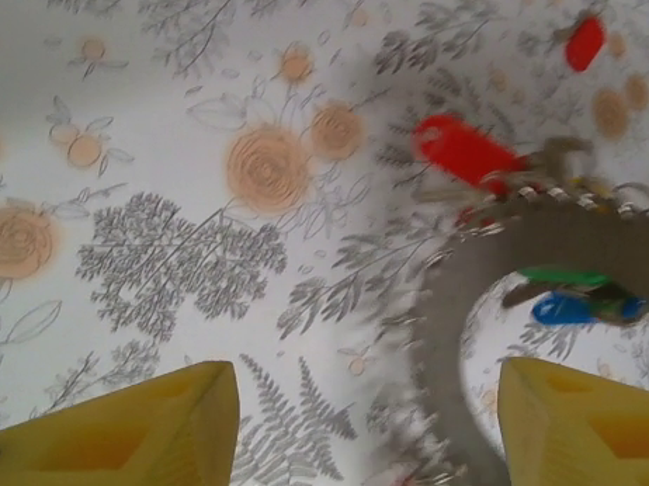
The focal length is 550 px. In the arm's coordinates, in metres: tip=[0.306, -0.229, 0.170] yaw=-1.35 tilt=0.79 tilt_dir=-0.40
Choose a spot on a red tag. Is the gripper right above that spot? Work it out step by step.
Red tag: at (586, 42)
Going straight down, the gripper lands at: (177, 323)
Offset right in the image ≈ 0.265 m
Offset up in the image ≈ 0.173 m
Image right, in the arm's axes = (cos(yaw), sin(yaw)) = (cos(-1.35), sin(-1.35)) = (0.219, -0.976)
Image up, in the arm's axes = (-sin(yaw), cos(yaw)) = (0.976, 0.219)
Move = offset right * image right + offset up * image up = 0.265 * (0.219, -0.976) + 0.173 * (0.976, 0.219) = (0.227, -0.221) m
Goal = tip + move = (0.306, -0.229) + (0.227, -0.221) = (0.533, -0.450) m
Distance to move = sqrt(0.227^2 + (-0.221)^2) = 0.317 m
Lined up (within 0.02 m)? 0.317 >= 0.02, so no
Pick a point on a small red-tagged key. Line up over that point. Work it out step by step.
Small red-tagged key: at (461, 150)
Going straight down, the gripper lands at: (177, 323)
Offset right in the image ≈ 0.097 m
Offset up in the image ≈ 0.068 m
Image right, in the arm's axes = (cos(yaw), sin(yaw)) = (cos(-1.35), sin(-1.35)) = (0.219, -0.976)
Image up, in the arm's axes = (-sin(yaw), cos(yaw)) = (0.976, 0.219)
Move = offset right * image right + offset up * image up = 0.097 * (0.219, -0.976) + 0.068 * (0.976, 0.219) = (0.088, -0.080) m
Goal = tip + move = (0.306, -0.229) + (0.088, -0.080) = (0.394, -0.309) m
Distance to move = sqrt(0.088^2 + (-0.080)^2) = 0.119 m
Lined up before the move (within 0.02 m)? 0.119 >= 0.02, so no
